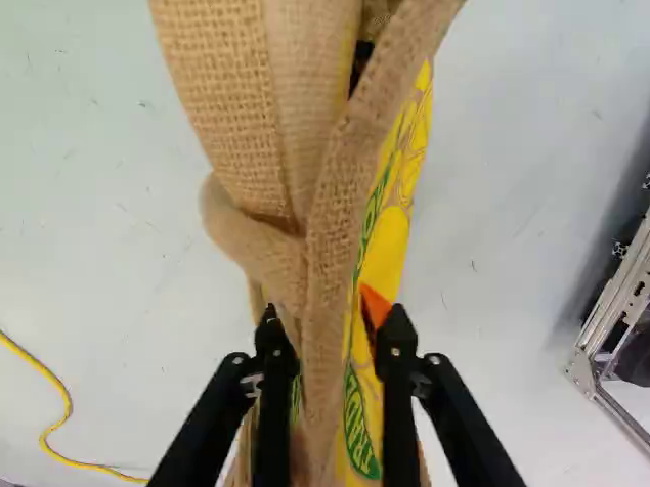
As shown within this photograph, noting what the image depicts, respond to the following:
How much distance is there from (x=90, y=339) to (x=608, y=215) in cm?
86.6

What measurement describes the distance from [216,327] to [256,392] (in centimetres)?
34.4

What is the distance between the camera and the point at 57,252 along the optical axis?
1.175ft

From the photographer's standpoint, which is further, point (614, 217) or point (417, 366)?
point (614, 217)

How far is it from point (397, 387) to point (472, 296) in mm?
367

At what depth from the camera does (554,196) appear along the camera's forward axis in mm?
335

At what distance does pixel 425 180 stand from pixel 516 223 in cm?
16.1

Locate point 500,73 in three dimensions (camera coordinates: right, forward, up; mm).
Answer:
(203, 279, 197)

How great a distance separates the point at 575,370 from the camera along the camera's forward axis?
14.21 inches

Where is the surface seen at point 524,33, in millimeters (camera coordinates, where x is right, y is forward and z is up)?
(222, 263, 234)

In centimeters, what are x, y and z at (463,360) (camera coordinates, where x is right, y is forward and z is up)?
(26.9, 45.3, -22.8)

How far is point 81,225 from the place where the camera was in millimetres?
344

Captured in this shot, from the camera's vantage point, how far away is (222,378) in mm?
113

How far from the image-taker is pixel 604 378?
0.343 meters

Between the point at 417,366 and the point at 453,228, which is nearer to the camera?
the point at 417,366

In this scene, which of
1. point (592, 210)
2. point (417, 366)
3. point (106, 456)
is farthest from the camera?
point (106, 456)

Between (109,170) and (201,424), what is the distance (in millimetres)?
354

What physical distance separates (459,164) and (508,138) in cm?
6.6

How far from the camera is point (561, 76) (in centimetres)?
27.8

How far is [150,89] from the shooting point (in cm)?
28.3

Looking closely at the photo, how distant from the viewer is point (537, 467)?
2.001ft

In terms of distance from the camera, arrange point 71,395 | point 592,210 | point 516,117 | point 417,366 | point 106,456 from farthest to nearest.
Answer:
point 106,456 → point 71,395 → point 592,210 → point 516,117 → point 417,366
